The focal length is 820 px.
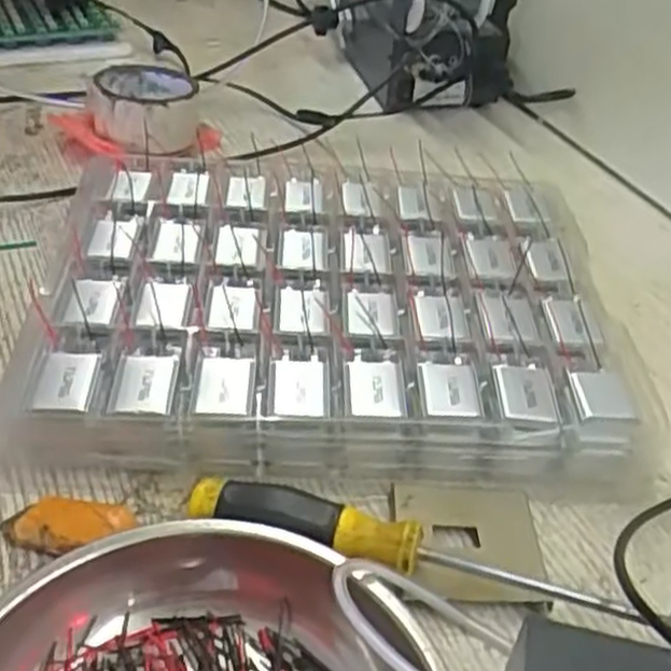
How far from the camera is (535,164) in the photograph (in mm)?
711

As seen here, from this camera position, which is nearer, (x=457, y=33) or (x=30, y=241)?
(x=30, y=241)

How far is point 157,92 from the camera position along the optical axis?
657 millimetres

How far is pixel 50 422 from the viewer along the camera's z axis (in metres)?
0.38

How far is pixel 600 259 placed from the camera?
0.61 meters

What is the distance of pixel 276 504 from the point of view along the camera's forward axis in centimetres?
35.7

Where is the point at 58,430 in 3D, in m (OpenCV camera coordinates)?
(-0.130, 0.044, 0.383)

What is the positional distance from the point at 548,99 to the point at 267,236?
344 mm

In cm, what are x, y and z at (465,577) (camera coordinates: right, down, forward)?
(5.6, 10.4, 35.3)

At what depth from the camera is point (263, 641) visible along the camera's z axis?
0.34m

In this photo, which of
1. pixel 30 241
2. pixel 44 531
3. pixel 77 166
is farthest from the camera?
pixel 77 166

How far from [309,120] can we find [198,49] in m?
0.25

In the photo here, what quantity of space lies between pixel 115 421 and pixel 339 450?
0.11m

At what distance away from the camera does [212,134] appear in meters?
0.67

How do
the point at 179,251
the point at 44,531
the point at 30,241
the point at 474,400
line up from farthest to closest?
the point at 30,241 → the point at 179,251 → the point at 474,400 → the point at 44,531

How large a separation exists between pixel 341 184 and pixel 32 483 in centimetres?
26.8

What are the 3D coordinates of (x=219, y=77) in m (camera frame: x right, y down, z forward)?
(-0.101, -0.225, 0.711)

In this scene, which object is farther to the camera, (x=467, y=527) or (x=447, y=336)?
(x=447, y=336)

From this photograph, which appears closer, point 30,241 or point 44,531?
point 44,531

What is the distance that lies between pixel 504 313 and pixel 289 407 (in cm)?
13.6

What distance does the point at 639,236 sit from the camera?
0.62 m

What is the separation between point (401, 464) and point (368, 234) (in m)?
0.16

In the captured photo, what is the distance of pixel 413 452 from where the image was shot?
0.40m
